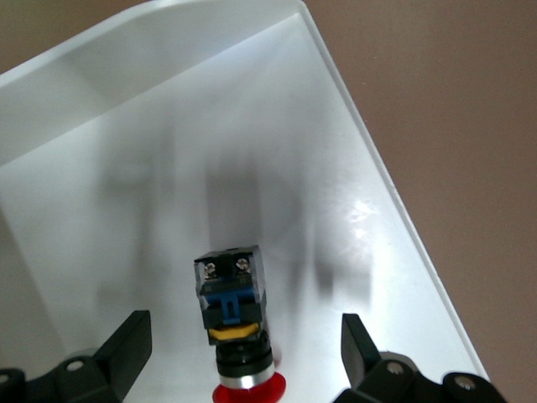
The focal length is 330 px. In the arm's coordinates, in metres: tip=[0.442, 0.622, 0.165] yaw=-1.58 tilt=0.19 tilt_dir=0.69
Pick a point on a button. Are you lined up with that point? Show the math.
Button: at (243, 332)
Where the gripper would land: (249, 321)
Error right in the image ≈ 0.000 m
Error up in the image ≈ -0.001 m
Image right, in the arm's axes = (cos(yaw), sin(yaw)) = (cos(-1.58), sin(-1.58)) = (-0.009, -1.000)
Image up, in the arm's axes = (-sin(yaw), cos(yaw)) = (1.000, -0.009)
Move = error right * image right + error up * image up = 0.000 * (-0.009, -1.000) + (-0.001) * (1.000, -0.009) = (-0.001, 0.000) m
Target = tip + move = (0.442, 0.622) + (-0.001, 0.000) = (0.441, 0.622) m
Length of the move = sqrt((-0.001)^2 + 0.000^2) = 0.001 m
Lined up (within 0.02 m)? 0.001 < 0.02, so yes
